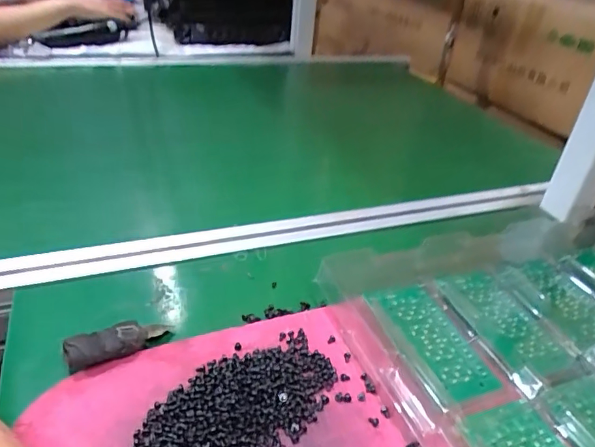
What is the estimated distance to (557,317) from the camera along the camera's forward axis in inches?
15.18

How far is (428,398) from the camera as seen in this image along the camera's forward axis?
30.5cm

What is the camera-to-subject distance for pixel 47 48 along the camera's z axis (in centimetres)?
96.5

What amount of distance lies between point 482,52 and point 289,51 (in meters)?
0.496

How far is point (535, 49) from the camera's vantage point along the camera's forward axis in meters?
1.028

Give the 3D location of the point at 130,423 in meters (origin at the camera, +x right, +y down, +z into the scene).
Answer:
(-0.100, 0.119, 0.284)

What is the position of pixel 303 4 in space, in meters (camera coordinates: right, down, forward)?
(0.011, -0.402, 0.873)

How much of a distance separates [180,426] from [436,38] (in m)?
1.259

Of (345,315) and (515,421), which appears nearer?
(515,421)

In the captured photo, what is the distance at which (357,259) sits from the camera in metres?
0.398

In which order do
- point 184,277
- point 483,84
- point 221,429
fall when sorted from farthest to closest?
point 483,84
point 184,277
point 221,429

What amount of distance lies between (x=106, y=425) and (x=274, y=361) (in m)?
0.110

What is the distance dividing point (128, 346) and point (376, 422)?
17.0 cm

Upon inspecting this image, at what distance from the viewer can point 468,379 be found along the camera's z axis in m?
0.326

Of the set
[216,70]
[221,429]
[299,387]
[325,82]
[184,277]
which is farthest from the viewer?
[325,82]

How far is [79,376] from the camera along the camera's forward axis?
0.310 m

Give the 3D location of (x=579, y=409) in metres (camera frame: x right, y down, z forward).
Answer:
(0.183, 0.121, 0.309)

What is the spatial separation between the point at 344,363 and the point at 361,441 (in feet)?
0.186

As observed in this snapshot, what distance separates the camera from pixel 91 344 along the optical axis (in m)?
0.312

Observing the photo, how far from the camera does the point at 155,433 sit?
0.277 m

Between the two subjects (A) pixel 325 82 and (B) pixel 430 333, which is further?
(A) pixel 325 82

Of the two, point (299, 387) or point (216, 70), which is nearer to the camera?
point (299, 387)

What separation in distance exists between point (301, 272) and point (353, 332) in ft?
0.270
